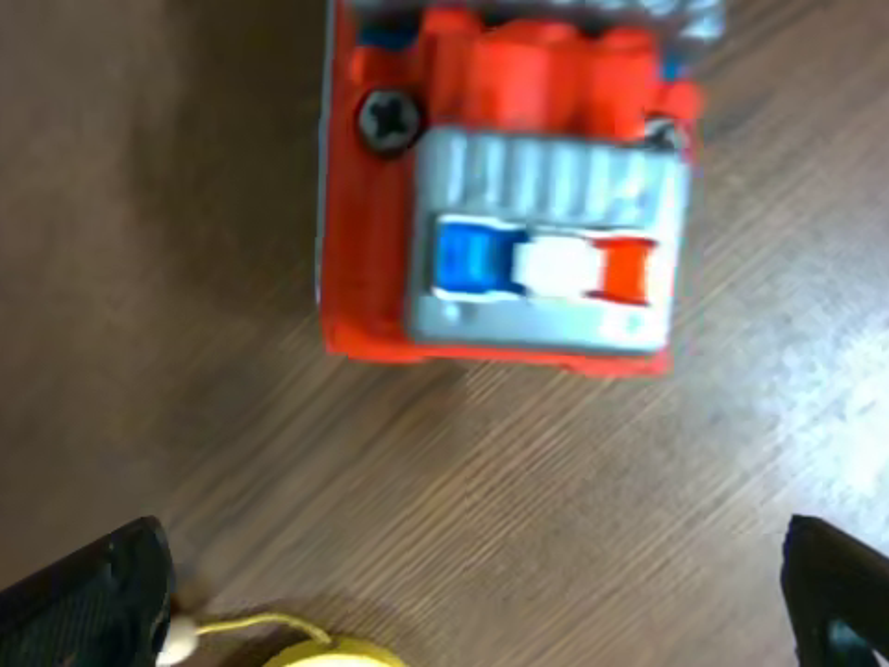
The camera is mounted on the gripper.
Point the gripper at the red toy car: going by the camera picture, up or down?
up
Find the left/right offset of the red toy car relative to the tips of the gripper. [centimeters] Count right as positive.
+0.5
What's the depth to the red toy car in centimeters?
6.7
